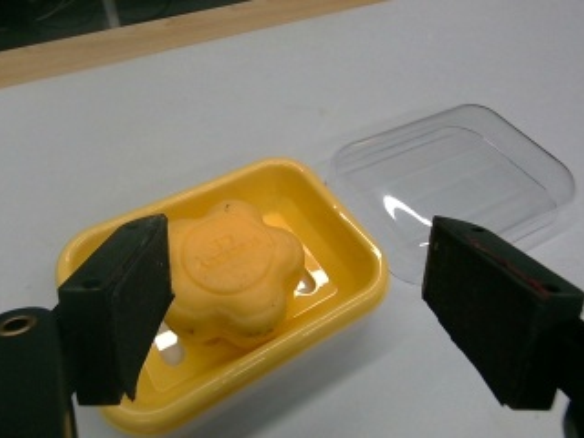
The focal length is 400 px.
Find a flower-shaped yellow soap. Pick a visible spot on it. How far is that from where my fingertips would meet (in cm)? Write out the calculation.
Where the fingertips would meet: pixel (293, 245), depth ≈ 11.4 cm
Flower-shaped yellow soap: pixel (236, 256), depth ≈ 16.0 cm
Ahead = object depth − fingertip depth = 16.0 − 11.4 = 4.6 cm
Right of the fingertips ≈ -1.9 cm
Down from the fingertips ≈ 0.7 cm
Total distance = √(ahead² + right² + down²) = √(4.6² + (-1.9)² + 0.7²) = 5.0 cm
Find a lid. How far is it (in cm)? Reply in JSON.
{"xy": [457, 166], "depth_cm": 26.1}
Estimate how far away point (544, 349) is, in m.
0.067
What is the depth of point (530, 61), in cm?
34.5
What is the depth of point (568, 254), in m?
0.224
